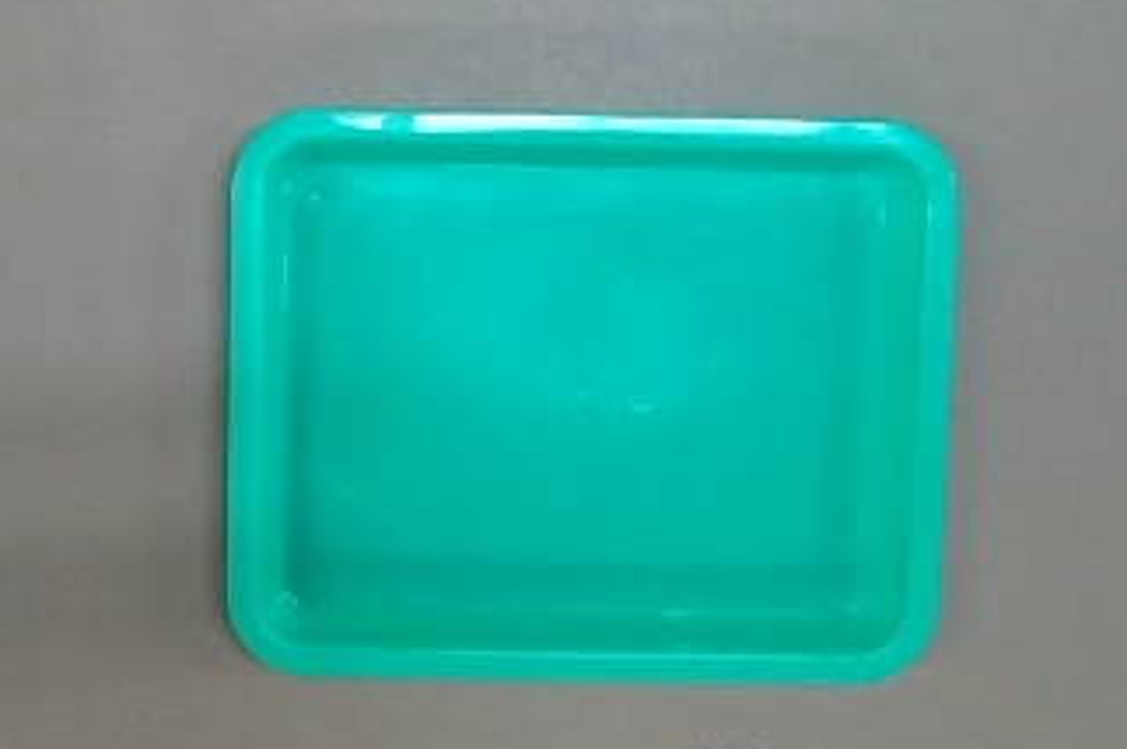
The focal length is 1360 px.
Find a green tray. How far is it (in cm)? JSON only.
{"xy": [586, 390], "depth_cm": 64.9}
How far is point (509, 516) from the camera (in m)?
0.66
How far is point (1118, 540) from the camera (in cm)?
65.3
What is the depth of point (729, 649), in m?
0.64
